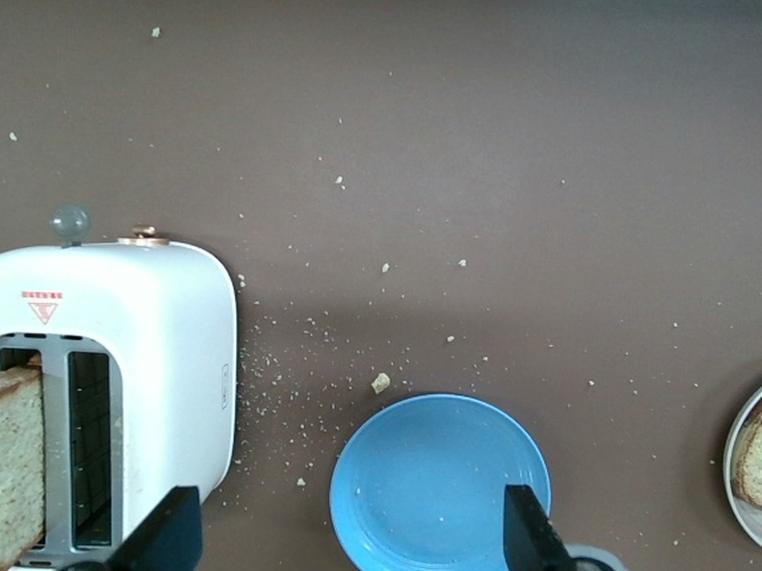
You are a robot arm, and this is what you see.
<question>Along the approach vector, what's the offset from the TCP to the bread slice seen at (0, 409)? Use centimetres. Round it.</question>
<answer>Approximately 11 cm.</answer>
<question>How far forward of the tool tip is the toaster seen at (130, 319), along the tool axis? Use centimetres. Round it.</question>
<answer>Approximately 14 cm.</answer>
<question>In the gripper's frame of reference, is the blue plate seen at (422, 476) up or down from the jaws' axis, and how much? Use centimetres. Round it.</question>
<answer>13 cm down.</answer>
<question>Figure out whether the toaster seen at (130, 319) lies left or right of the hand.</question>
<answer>Left.</answer>
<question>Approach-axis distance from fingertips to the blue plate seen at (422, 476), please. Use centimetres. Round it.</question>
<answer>Approximately 30 cm.</answer>
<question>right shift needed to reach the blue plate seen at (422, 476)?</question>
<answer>Yes.</answer>
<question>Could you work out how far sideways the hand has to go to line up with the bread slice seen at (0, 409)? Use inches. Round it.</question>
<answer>8 in to the left.</answer>
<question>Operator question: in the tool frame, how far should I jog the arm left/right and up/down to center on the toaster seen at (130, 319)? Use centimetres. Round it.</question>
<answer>14 cm to the left, 4 cm up.</answer>
